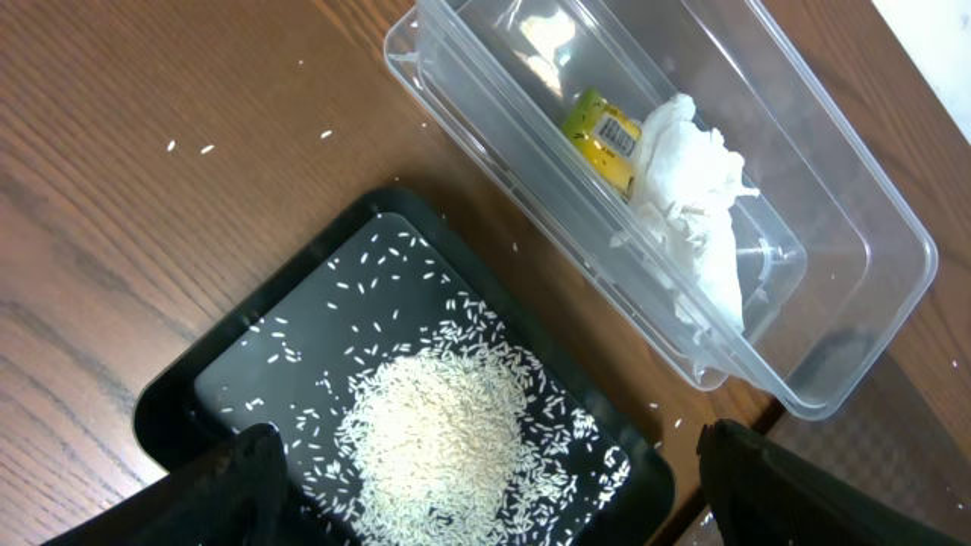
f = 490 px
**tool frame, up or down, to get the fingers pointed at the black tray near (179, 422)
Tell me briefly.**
The gripper should go down.

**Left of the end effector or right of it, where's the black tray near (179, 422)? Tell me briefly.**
The black tray near (179, 422) lies to the gripper's left.

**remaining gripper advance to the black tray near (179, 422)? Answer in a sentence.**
Measured along the approach axis, the fingertips are short of the black tray near (179, 422) by 5.3 inches.

